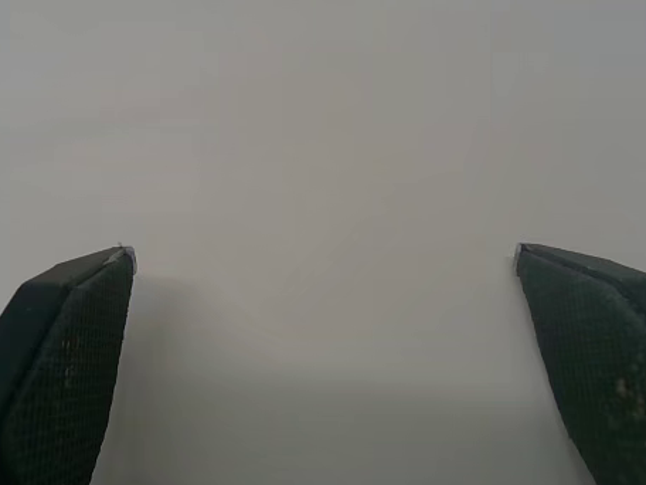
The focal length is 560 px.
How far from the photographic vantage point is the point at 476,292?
0.110 meters

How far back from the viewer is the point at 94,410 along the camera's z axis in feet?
0.255

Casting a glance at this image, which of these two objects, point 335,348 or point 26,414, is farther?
point 335,348

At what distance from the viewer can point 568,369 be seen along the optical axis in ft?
0.283

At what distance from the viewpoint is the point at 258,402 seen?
3.79 inches

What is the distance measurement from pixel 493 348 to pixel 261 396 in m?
0.043

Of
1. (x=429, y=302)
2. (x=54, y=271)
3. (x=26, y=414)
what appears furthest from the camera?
(x=429, y=302)

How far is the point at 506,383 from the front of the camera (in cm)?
10.1

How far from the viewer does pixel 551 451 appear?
95mm

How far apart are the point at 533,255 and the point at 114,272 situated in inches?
2.74

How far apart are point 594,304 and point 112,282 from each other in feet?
0.232

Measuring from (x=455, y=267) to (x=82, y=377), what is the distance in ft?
0.235

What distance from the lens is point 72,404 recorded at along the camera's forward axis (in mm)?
70

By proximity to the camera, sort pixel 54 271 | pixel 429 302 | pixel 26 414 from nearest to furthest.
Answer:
pixel 26 414 → pixel 54 271 → pixel 429 302

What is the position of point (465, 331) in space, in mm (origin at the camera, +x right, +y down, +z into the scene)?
(26, 16, 106)

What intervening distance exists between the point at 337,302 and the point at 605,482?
0.050m

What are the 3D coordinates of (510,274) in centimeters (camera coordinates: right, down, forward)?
(3.6, 0.6, 11.2)

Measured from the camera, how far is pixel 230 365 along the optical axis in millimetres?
100

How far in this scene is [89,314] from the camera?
0.251 ft

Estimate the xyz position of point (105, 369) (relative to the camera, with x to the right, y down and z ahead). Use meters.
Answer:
(-0.033, 0.019, 0.083)

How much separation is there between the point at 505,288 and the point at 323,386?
0.132 ft

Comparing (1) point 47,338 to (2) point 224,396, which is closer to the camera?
(1) point 47,338

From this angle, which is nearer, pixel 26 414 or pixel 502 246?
pixel 26 414
